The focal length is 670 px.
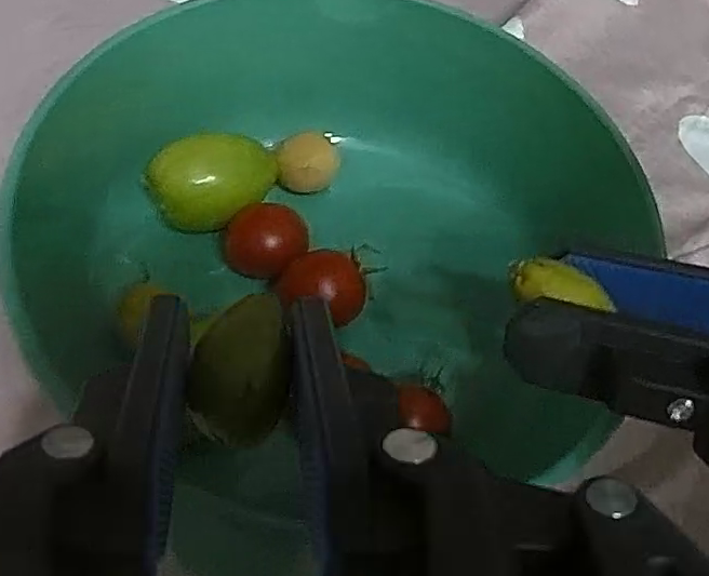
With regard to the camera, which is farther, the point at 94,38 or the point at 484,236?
the point at 94,38

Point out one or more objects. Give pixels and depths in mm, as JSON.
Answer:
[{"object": "dark green fruit", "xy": [238, 382], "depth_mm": 112}, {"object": "green bowl", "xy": [70, 117], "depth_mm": 203}]

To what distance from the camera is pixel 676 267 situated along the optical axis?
139 millimetres

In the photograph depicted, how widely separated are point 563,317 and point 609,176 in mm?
120

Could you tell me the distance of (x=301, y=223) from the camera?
0.830 feet

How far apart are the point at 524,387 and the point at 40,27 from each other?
0.307 metres

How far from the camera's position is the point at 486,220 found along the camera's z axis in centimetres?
28.4

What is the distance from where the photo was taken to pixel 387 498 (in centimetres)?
8.2

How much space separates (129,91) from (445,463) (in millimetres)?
195

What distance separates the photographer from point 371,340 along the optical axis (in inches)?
10.01

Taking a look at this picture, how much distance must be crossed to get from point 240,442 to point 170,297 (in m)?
0.030

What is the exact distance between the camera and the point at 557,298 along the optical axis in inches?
5.13

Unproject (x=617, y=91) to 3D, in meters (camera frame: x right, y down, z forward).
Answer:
(0.167, -0.113, 0.378)

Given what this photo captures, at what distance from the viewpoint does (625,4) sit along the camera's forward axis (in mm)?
448

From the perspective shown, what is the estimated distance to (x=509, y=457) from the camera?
0.193 metres

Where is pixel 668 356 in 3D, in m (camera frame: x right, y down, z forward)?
(0.059, 0.015, 0.115)

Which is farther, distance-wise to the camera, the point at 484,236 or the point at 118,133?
the point at 484,236

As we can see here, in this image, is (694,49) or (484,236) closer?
(484,236)
